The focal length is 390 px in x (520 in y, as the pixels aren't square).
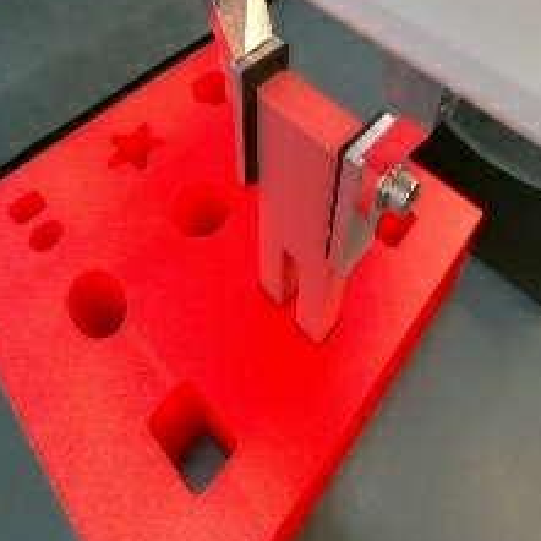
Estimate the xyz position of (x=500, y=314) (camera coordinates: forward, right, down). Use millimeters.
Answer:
(244, 149, 22)

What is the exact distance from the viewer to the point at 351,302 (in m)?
0.191

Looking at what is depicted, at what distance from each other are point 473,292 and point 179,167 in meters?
0.202

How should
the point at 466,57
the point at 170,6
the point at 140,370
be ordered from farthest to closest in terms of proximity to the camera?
the point at 170,6 → the point at 140,370 → the point at 466,57

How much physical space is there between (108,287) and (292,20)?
33.4 cm

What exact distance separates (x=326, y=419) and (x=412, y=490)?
0.225 ft

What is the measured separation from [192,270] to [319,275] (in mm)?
82

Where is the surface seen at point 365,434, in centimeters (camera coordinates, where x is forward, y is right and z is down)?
(20.8, 5.2, 6.8)

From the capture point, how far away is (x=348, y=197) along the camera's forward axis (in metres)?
0.112

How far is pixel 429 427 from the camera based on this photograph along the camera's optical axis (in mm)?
209

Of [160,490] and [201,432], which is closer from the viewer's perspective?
[160,490]

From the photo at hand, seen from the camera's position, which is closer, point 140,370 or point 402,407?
point 140,370

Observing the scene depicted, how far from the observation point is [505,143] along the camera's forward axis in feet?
1.004

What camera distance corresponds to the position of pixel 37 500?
197 millimetres

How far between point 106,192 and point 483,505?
0.805 feet

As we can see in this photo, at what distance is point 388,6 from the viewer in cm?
7.4

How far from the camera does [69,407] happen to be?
16.7 centimetres

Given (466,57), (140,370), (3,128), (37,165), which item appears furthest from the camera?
(3,128)

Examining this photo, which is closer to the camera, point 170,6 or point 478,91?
point 478,91

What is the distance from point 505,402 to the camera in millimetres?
214

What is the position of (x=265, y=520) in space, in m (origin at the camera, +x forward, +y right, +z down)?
(0.144, -0.002, 0.072)

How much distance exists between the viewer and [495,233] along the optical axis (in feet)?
0.818

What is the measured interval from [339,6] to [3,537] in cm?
23.1
